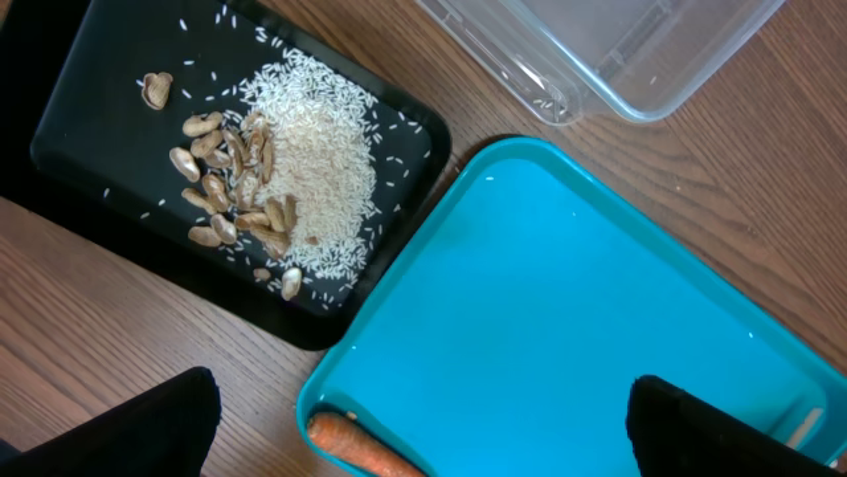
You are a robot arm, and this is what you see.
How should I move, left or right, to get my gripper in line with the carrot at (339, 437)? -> Left, I think.
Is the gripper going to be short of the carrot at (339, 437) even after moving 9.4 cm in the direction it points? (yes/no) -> yes
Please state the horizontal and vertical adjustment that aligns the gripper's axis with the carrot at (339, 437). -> The gripper should go 6.5 cm to the left and 21.1 cm down.
